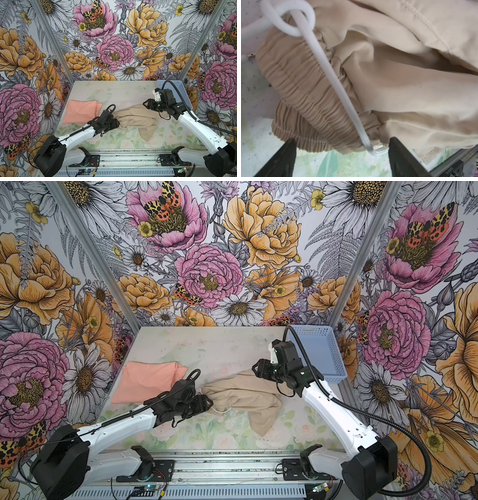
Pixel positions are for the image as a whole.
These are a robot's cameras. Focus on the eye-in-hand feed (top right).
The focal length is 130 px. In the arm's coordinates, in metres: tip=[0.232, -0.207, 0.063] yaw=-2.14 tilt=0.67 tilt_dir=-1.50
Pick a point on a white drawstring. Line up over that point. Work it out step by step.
White drawstring: at (322, 60)
Going straight down, the gripper lands at: (342, 147)
Gap right in the image ≈ -0.021 m
Gap up in the image ≈ 0.058 m
Image right, in the arm's axes = (cos(yaw), sin(yaw)) = (cos(-2.14), sin(-2.14)) = (-0.539, -0.842)
Image up, in the arm's axes = (-sin(yaw), cos(yaw)) = (0.842, -0.539)
Move = gap right × image right + gap up × image up = -0.021 × (-0.539, -0.842) + 0.058 × (0.842, -0.539) = (0.060, -0.014) m
New position = tip + move = (0.232, -0.207) + (0.060, -0.014) = (0.292, -0.221) m
Distance to move = √(0.060² + (-0.014)²) = 0.062 m
Lined up before moving (within 0.02 m)? 0.062 ≥ 0.02, so no
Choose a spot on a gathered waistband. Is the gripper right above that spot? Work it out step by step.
Gathered waistband: at (306, 98)
Going straight down, the gripper lands at: (342, 147)
Gap right in the image ≈ -0.025 m
Gap up in the image ≈ 0.037 m
Image right, in the arm's axes = (cos(yaw), sin(yaw)) = (cos(-2.14), sin(-2.14)) = (-0.539, -0.842)
Image up, in the arm's axes = (-sin(yaw), cos(yaw)) = (0.842, -0.539)
Move = gap right × image right + gap up × image up = -0.025 × (-0.539, -0.842) + 0.037 × (0.842, -0.539) = (0.045, 0.001) m
New position = tip + move = (0.232, -0.207) + (0.045, 0.001) = (0.277, -0.206) m
Distance to move = √(0.045² + 0.001²) = 0.045 m
Lined up (within 0.02 m)? 0.045 ≥ 0.02, so no
